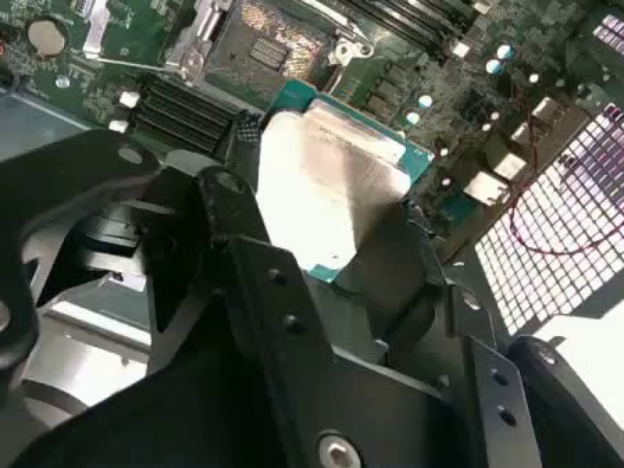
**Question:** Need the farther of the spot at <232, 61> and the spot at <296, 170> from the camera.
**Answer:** The spot at <232, 61>

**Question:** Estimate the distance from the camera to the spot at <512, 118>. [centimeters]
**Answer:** 33.0 centimetres

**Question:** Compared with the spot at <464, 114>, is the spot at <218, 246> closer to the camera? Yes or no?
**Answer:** Yes

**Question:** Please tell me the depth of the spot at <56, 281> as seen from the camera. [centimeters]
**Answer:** 10.3 centimetres

